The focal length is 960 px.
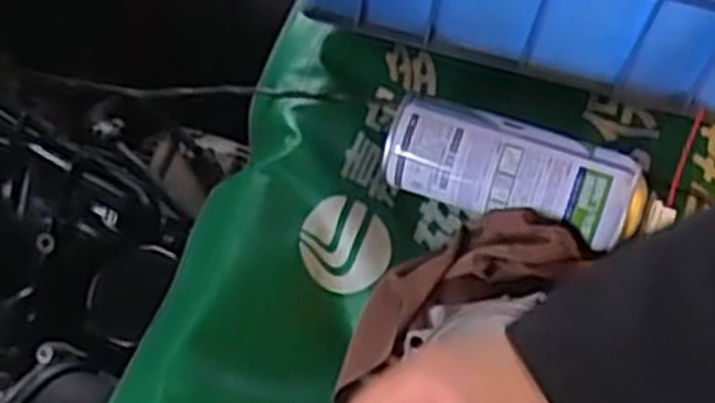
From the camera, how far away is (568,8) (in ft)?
2.046

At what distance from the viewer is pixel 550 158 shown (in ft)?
1.926

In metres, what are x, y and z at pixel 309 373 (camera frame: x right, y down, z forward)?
(-0.029, 0.104, 0.587)

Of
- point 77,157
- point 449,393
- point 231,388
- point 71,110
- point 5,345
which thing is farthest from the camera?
point 71,110

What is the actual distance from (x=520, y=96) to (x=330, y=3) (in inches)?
5.90

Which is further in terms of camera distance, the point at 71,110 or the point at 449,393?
the point at 71,110

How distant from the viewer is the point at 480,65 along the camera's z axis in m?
0.682

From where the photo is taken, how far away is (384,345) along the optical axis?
1.947 feet

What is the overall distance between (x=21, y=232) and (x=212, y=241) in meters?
0.175

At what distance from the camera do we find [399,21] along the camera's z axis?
2.212 ft

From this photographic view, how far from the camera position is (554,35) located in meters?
0.650

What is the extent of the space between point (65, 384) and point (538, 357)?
1.271 feet

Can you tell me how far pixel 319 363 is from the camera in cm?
59.3

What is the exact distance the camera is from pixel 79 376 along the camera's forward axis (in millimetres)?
641

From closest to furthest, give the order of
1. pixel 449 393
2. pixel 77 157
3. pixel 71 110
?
pixel 449 393 → pixel 77 157 → pixel 71 110

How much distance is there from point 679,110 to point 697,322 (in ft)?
1.234

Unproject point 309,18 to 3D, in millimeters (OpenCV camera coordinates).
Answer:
(-34, -131, 689)

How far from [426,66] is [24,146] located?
0.973 ft

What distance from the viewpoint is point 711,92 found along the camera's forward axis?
656mm

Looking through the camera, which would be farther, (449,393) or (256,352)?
(256,352)

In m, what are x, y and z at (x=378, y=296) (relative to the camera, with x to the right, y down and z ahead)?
(0.013, 0.059, 0.599)

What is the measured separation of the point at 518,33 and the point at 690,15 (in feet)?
0.383
